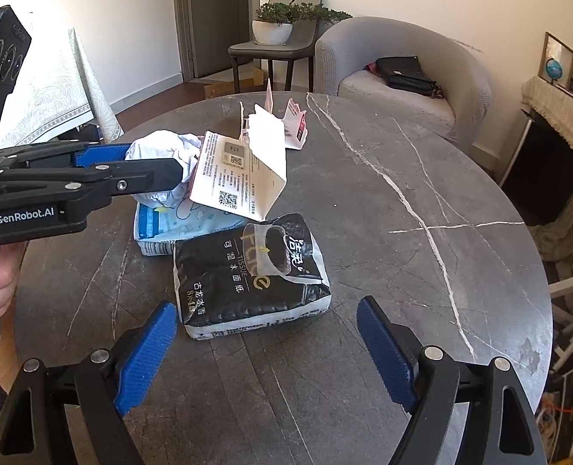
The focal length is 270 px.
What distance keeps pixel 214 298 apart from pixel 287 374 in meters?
0.05

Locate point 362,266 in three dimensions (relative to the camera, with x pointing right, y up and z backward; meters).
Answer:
(0.047, -0.021, -0.161)

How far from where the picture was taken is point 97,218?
0.18m

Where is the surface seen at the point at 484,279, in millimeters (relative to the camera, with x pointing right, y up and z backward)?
(147, -35, -154)

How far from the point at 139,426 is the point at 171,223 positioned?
0.405 ft

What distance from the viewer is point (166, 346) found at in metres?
0.09

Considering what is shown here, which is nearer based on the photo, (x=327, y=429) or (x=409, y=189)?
(x=327, y=429)

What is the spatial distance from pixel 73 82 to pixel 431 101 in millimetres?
1242

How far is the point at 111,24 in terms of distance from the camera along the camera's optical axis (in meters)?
1.17

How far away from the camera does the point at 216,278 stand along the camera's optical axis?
0.405 ft

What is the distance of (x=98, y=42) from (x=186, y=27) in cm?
83.1

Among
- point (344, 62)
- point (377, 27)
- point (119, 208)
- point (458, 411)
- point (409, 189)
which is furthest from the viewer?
point (377, 27)

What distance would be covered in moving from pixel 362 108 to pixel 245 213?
0.937 feet

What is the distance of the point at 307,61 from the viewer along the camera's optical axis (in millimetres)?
1470

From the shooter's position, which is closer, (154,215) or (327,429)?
(327,429)

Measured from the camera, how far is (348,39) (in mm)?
868

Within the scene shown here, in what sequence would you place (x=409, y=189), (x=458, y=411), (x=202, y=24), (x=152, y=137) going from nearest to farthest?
1. (x=458, y=411)
2. (x=152, y=137)
3. (x=409, y=189)
4. (x=202, y=24)

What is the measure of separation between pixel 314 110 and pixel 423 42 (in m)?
1.23

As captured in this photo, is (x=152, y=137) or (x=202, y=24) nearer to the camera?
(x=152, y=137)

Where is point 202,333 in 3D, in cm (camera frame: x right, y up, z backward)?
(-3.9, -4.8, -11.6)

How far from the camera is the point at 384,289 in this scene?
151 millimetres

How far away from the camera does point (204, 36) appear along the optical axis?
6.158 ft

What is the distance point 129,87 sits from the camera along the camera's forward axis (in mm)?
1625
